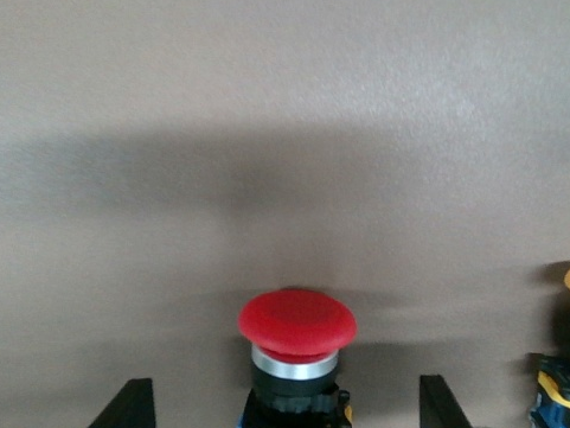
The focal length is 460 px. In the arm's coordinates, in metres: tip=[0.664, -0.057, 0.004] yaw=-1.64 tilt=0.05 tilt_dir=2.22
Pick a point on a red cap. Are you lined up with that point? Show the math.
Red cap: pixel (299, 326)
Going straight down, the gripper lands at: (286, 385)
Error right in the picture ~ 0.006 m
Error up in the picture ~ 0.027 m
Picture right, in the arm's axes = (cos(yaw), sin(yaw)) = (cos(-1.64), sin(-1.64)) = (-0.069, -0.998)
Picture up, in the arm's axes = (-sin(yaw), cos(yaw)) = (0.998, -0.069)
Move = error right * picture right + error up * picture up = 0.006 * (-0.069, -0.998) + 0.027 * (0.998, -0.069) = (0.027, -0.008) m
New position = tip + move = (0.664, -0.057) + (0.027, -0.008) = (0.691, -0.065) m
Distance to move = sqrt(0.027**2 + (-0.008)**2) = 0.028 m
Lined up (within 0.02 m)? 0.028 >= 0.02, so no
